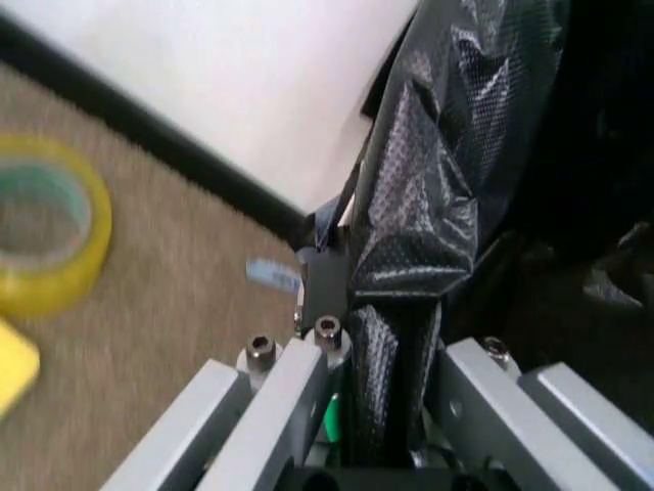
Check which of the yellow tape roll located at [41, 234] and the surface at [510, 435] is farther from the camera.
The farther one is the yellow tape roll located at [41, 234].
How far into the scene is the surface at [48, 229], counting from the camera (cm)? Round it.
Looks like 32 cm.
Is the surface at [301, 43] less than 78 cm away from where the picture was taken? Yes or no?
yes
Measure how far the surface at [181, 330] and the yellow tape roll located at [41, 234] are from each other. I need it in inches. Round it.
It's about 6 in.
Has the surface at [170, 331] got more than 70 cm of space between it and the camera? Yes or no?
no
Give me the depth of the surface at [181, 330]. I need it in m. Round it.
The surface at [181, 330] sits about 0.36 m away.
